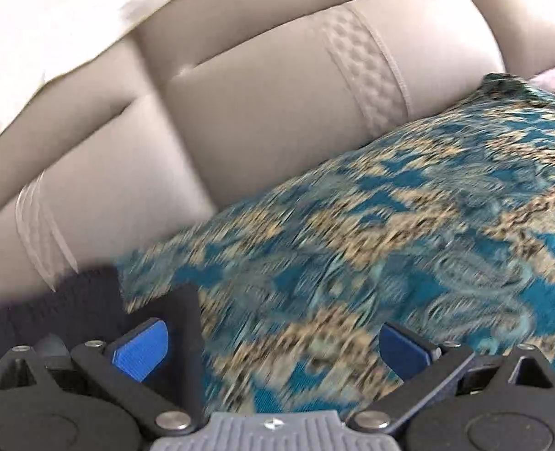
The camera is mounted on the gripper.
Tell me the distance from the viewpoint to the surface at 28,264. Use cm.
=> 55.2
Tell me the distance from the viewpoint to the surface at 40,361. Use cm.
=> 6.8
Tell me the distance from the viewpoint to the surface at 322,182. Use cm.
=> 41.2
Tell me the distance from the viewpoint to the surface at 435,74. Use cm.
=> 50.8
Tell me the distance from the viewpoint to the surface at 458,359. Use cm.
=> 7.5
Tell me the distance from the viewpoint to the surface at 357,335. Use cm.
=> 20.9
